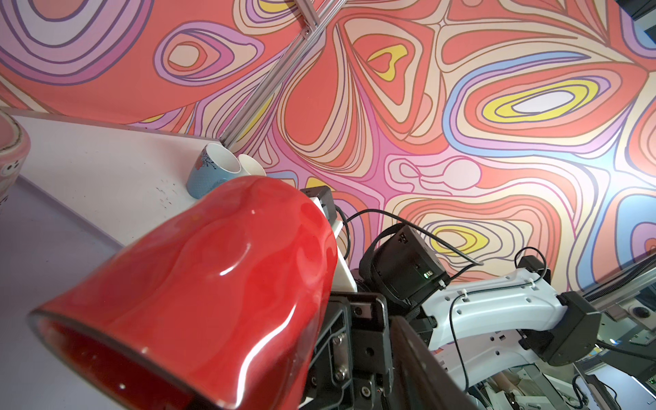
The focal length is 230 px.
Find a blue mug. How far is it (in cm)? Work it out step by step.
Pixel: (217, 167)
Edge pixels: (188, 179), (234, 156)
Apparent span = sqrt((234 - 188)^2 + (179 - 156)^2) = 51 px
Real span ≈ 10.8 cm
Depth = focal length * real span / apparent span = 230 * 10.8 / 51 = 48.7 cm
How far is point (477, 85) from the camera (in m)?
0.60
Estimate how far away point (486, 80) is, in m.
0.59
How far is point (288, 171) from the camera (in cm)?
77.4
